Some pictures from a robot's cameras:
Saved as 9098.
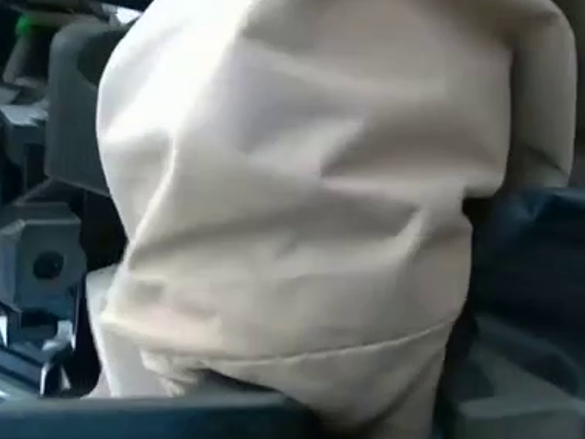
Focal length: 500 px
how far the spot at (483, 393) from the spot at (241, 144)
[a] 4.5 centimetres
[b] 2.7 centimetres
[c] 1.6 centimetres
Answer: a
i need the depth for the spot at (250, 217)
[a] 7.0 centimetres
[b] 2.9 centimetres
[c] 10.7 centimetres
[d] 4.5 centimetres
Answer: a
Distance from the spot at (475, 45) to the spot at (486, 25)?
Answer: 0.5 centimetres
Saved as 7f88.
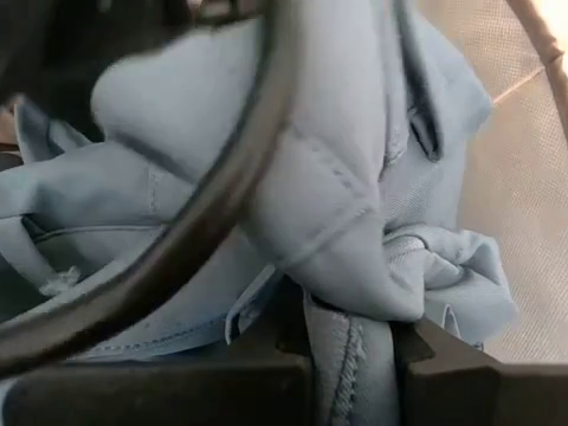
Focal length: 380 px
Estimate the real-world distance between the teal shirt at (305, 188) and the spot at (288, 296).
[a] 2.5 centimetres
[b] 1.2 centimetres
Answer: a
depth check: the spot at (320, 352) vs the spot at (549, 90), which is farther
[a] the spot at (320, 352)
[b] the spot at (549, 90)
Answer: b
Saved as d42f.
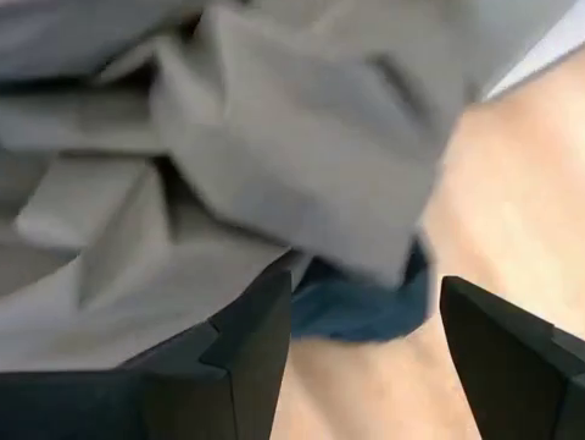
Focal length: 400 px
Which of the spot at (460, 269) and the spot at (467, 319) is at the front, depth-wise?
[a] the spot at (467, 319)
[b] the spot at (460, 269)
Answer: a
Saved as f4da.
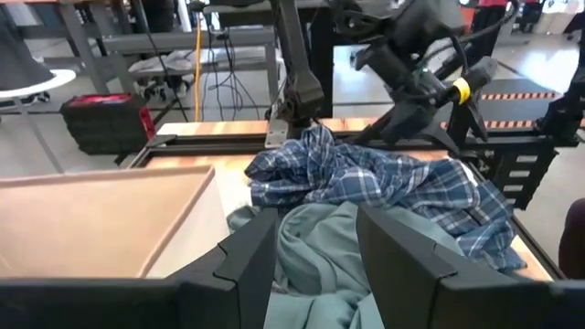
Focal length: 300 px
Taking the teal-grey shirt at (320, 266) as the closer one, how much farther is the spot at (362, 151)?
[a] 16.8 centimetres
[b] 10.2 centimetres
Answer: a
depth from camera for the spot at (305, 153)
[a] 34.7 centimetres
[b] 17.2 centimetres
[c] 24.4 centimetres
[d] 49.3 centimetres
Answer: d
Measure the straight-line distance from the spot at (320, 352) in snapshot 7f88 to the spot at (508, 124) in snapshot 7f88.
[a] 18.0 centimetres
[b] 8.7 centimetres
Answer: a
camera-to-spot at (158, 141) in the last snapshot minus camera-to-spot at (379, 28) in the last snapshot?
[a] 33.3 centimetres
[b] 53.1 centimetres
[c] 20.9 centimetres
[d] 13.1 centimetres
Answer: a
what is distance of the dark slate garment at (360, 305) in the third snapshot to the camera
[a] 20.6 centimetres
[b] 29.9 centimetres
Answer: a
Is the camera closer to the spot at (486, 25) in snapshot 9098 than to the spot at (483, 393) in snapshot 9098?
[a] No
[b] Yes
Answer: a
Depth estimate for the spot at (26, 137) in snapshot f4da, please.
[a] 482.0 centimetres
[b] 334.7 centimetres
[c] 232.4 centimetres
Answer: c
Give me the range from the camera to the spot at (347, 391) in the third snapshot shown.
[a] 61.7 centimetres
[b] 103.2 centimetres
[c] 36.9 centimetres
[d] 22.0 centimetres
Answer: d
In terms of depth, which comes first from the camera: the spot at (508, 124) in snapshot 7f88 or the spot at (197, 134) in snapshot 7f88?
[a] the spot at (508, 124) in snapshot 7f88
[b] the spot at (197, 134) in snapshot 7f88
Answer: b
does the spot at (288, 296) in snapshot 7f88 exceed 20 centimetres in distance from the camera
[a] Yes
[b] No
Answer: b
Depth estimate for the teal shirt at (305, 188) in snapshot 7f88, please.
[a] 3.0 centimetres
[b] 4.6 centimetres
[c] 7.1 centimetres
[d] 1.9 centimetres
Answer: c
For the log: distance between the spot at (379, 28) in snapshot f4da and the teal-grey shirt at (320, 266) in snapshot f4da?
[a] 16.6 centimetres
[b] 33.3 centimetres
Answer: b
